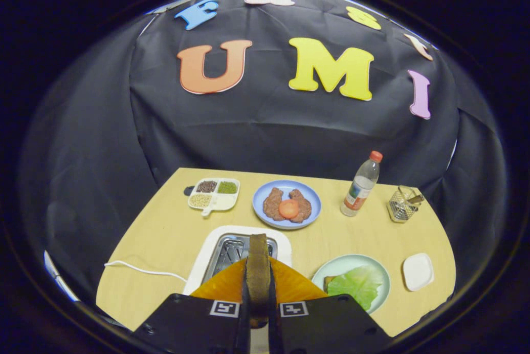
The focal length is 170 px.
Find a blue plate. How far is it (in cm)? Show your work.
Pixel: (286, 185)
Opposite edges: (252, 204), (321, 204)
Size in the image = 321 - 252 = 69 px
Actual size ≈ 20.6 cm
Depth = focal length × actual size / size in the image = 170 × 20.6 / 69 = 50.8 cm
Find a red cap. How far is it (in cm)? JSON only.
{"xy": [374, 156], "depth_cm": 33.6}
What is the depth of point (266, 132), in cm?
65.6
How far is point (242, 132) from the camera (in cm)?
65.7
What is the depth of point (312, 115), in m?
0.592
